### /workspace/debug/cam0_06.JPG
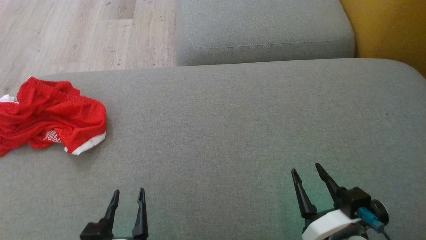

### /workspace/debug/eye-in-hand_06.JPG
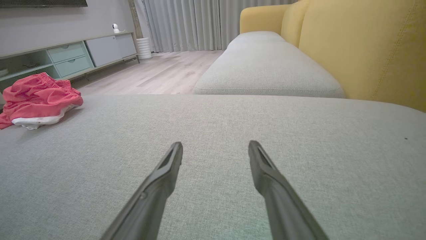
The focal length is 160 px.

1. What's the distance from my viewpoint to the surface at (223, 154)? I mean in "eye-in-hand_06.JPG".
23.3 cm
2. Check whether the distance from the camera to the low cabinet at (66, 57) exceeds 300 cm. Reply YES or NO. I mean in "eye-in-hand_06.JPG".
NO
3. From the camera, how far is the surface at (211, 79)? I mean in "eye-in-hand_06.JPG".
64.6 cm
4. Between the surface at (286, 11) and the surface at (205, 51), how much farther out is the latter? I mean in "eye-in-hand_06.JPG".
136.0 cm
